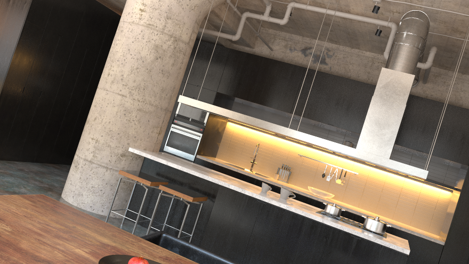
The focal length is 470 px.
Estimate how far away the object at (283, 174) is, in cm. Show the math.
Edges: (286, 164), (281, 181)
True size ≈ 33.4 cm
Size in the image = √((286 - 281)² + (181 - 164)²) = 18 px
Distance = focal length · true size / size in the image = 470 · 33.4 / 18 = 872.1 cm
